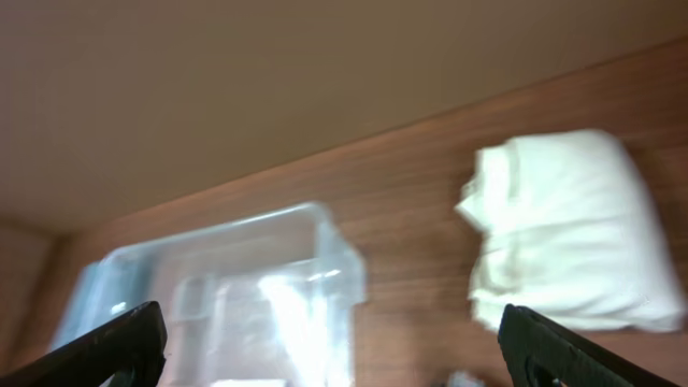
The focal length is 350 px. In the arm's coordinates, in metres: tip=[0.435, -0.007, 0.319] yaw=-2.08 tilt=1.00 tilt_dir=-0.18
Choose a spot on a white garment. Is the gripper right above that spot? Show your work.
White garment: pixel (574, 263)
Where the gripper would land: (484, 365)
Gap right in the picture ≈ 0.093 m
Gap up in the picture ≈ 0.074 m
Picture right, in the arm's axes = (cos(yaw), sin(yaw)) = (cos(-2.08), sin(-2.08)) = (-0.487, -0.873)
Picture up, in the arm's axes = (-sin(yaw), cos(yaw)) = (0.873, -0.487)
Move = gap right * picture right + gap up * picture up = 0.093 * (-0.487, -0.873) + 0.074 * (0.873, -0.487) = (0.019, -0.117) m
Goal = tip + move = (0.435, -0.007) + (0.019, -0.117) = (0.454, -0.124) m
Length of the move = sqrt(0.019^2 + (-0.117)^2) = 0.119 m
Lined up (within 0.02 m)? 0.119 >= 0.02, so no
